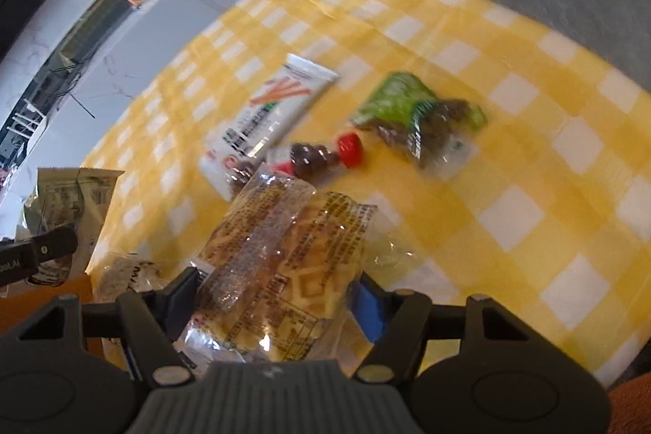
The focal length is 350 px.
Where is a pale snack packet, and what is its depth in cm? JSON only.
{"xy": [283, 98], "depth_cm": 27.7}
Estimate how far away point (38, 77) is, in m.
1.369
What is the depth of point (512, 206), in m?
0.145
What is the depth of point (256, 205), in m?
0.146
